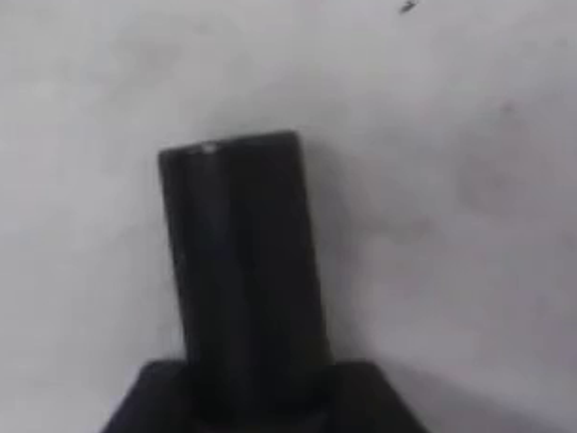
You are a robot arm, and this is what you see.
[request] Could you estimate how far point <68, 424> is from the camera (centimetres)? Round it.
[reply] about 12 centimetres
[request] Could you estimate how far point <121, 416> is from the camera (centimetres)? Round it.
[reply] about 10 centimetres
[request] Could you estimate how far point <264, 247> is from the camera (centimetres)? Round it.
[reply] about 11 centimetres
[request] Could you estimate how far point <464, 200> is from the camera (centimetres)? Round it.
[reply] about 11 centimetres
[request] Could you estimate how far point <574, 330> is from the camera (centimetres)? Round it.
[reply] about 12 centimetres
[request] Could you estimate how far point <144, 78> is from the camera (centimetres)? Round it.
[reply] about 11 centimetres
